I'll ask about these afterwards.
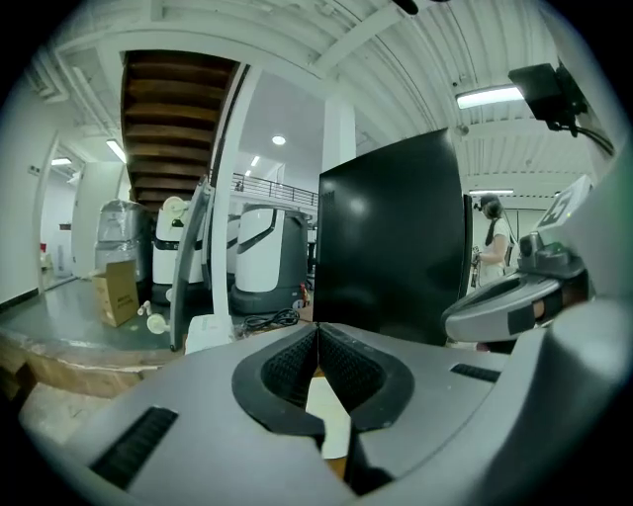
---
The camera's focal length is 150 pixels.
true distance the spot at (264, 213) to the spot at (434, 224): 4.9 feet
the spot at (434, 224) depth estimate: 0.9 feet
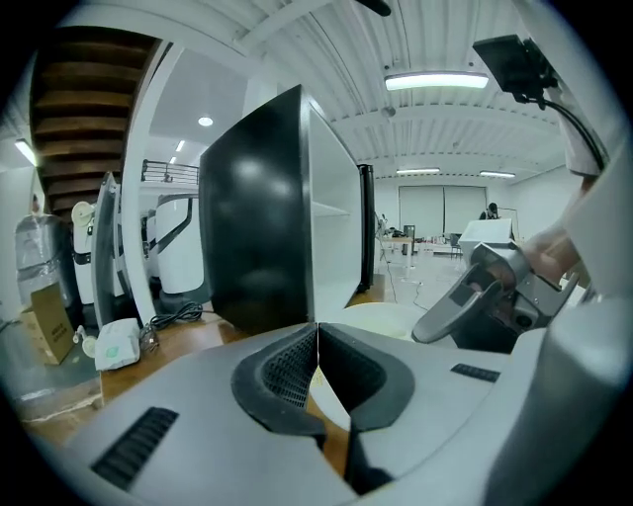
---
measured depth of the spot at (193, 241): 3.8 feet
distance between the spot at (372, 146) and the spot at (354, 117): 5.9 feet
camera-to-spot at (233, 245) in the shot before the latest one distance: 6.9 feet
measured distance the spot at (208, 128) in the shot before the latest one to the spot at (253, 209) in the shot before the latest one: 6.2 feet
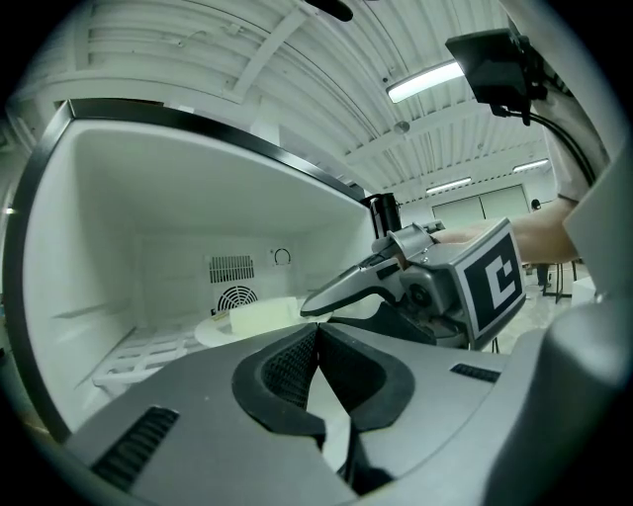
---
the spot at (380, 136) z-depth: 8.6 feet
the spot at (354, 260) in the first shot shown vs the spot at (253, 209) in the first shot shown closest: the spot at (354, 260) in the first shot shown
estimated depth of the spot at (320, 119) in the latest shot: 7.1 feet
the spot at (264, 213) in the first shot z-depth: 4.8 feet
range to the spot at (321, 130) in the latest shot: 8.0 feet
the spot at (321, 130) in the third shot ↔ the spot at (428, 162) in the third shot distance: 11.4 feet
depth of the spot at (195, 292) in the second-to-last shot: 3.9 feet
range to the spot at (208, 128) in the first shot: 5.5 feet
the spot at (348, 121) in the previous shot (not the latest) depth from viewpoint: 9.4 feet
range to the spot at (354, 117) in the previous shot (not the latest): 9.0 feet
